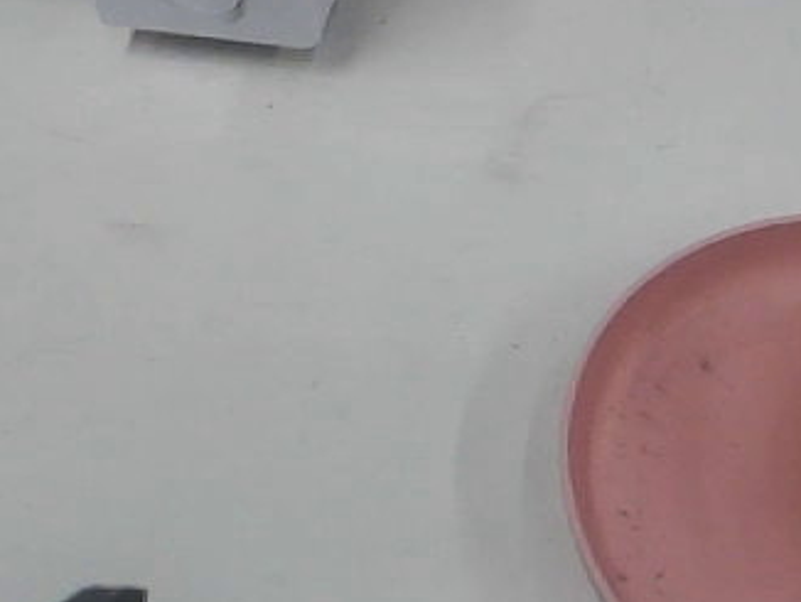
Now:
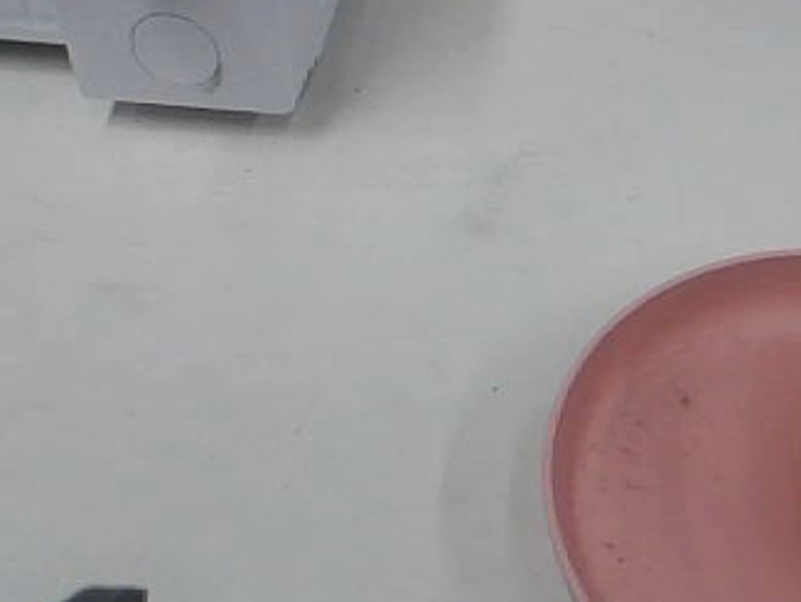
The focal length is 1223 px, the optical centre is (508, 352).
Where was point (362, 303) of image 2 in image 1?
[382, 250]
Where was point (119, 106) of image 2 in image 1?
[138, 35]
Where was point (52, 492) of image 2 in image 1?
[69, 437]
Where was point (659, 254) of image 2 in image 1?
[687, 208]
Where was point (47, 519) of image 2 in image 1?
[64, 464]
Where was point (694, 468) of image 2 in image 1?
[712, 436]
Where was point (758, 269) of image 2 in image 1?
[787, 232]
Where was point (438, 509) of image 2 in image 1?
[453, 469]
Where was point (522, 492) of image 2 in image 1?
[538, 454]
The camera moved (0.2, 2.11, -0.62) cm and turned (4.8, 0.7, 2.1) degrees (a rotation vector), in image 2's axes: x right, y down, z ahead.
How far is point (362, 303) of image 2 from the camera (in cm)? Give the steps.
Match in image 1: (382, 250)
Lens distortion: small
Without the rotation = (382, 250) rotated by (-4.8, -0.7, -2.1) degrees = (366, 358)
Parallax in y = 358 - 303 = 55 px
Pixels from centre = 358 - 352 = 6 px
Depth = (focal length · move down - pixels from centre · move ahead) / parallax = (1223 · 2.11 - 6 · (-0.62)) / 55 = (2580.53 - (-3.72)) / 55 = 2584.25 / 55 = 47.0 cm
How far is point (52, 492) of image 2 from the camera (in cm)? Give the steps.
Match in image 1: (69, 437)
Lens distortion: small
Without the rotation = (69, 437) rotated by (-4.8, -0.7, -2.1) degrees = (53, 558)
Parallax in y = 558 - 492 = 66 px
Pixels from centre = 558 - 352 = 206 px
Depth = (focal length · move down - pixels from centre · move ahead) / parallax = (1223 · 2.11 - 206 · (-0.62)) / 66 = (2580.53 - (-127.72)) / 66 = 2708.25 / 66 = 41.0 cm
